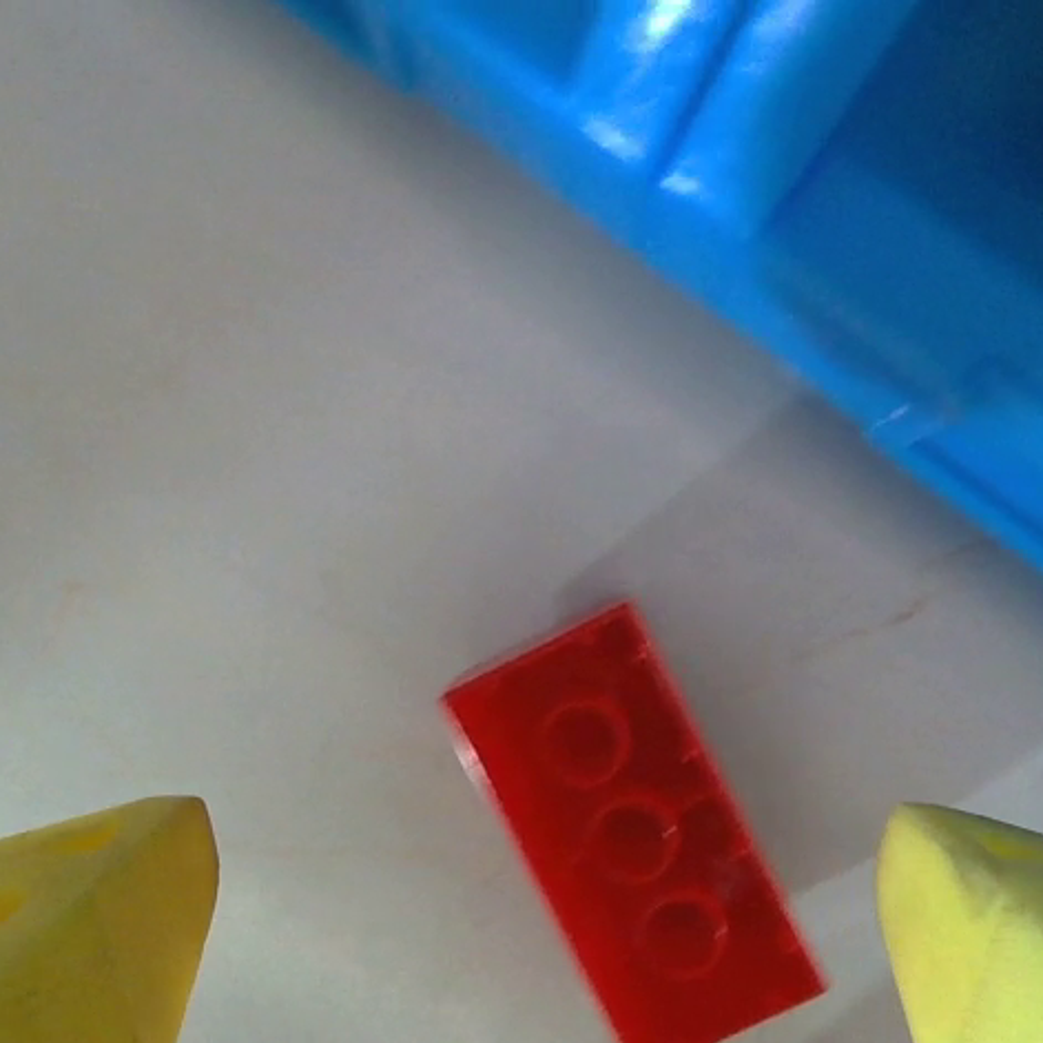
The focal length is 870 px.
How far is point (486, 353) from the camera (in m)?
0.148
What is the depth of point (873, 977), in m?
0.147
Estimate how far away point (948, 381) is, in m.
0.091
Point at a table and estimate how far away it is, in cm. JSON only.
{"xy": [120, 399], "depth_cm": 15.2}
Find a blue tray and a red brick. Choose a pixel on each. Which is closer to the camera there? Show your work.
Blue tray: pixel (984, 377), depth: about 9.0 cm
Red brick: pixel (634, 829), depth: about 12.7 cm
Depths: 9.0 < 12.7
Closer: blue tray
